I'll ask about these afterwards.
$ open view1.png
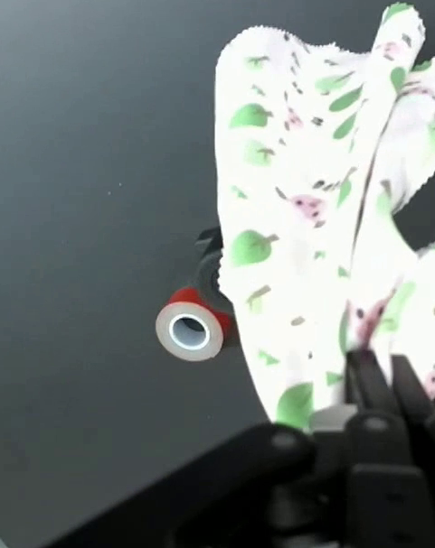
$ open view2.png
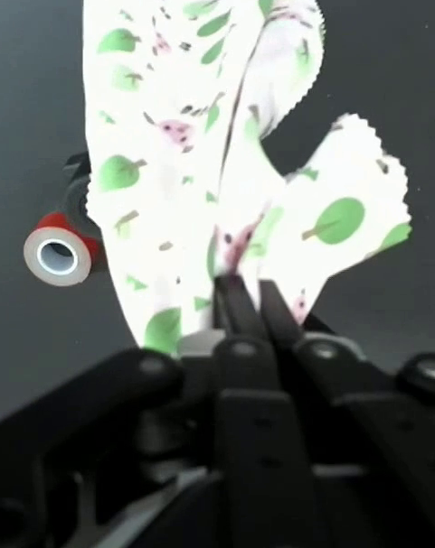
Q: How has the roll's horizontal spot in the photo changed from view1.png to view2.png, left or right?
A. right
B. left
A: B
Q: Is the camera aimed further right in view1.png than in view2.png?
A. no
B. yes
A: A
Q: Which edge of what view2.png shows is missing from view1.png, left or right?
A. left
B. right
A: B
